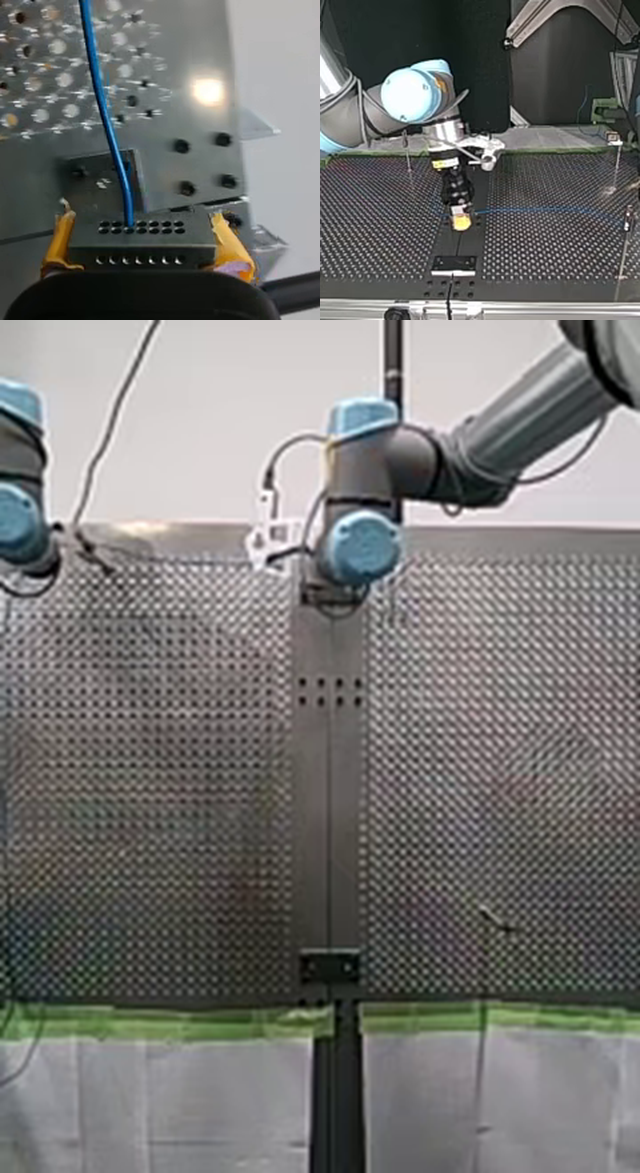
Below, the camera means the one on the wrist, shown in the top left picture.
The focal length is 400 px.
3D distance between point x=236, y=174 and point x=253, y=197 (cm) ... 6
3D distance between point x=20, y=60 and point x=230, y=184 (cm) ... 16
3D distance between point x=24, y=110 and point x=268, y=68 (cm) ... 18
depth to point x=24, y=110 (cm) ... 25
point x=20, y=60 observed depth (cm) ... 25
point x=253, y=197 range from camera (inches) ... 13
